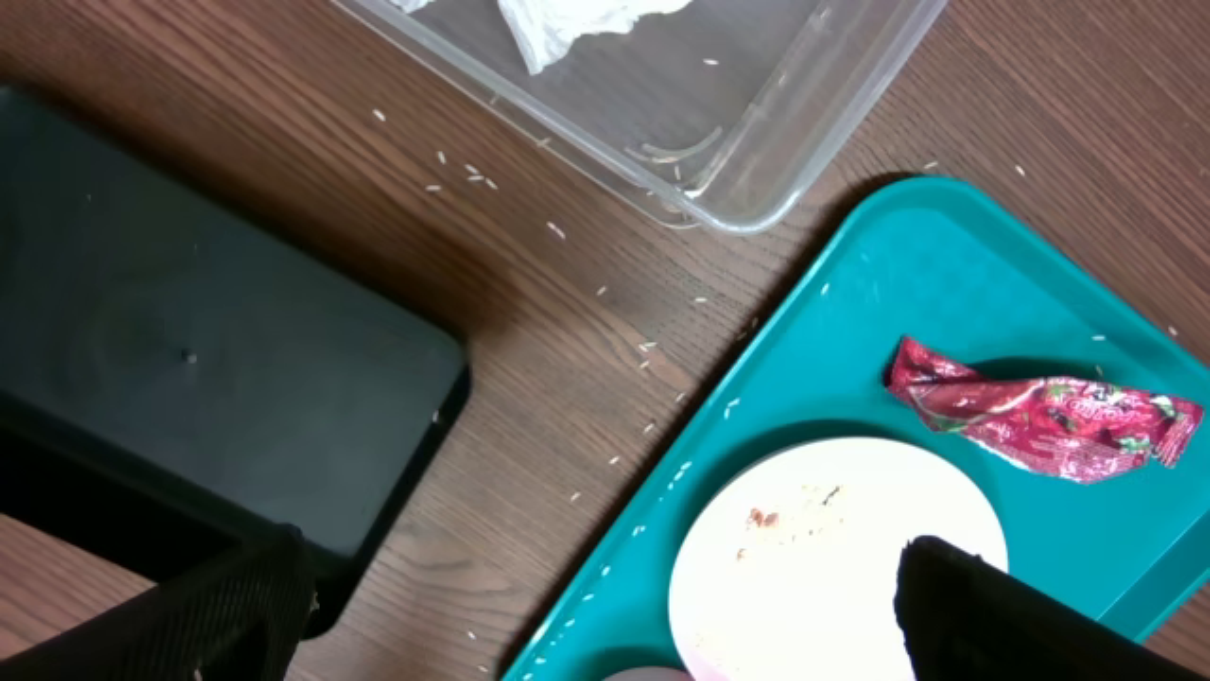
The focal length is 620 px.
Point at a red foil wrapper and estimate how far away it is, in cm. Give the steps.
Pixel: (1072, 428)
Edges: (1029, 469), (1050, 376)
Apparent size = √((1050 - 1029)² + (469 - 376)²) = 95 px
Real size ≈ 4.9 cm
Distance = focal length × real size / apparent size = 620 × 4.9 / 95 = 32.0 cm
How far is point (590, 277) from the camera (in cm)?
31.2
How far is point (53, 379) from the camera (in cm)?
31.2
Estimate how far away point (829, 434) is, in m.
0.333
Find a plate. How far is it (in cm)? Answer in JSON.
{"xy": [800, 536], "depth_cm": 33.9}
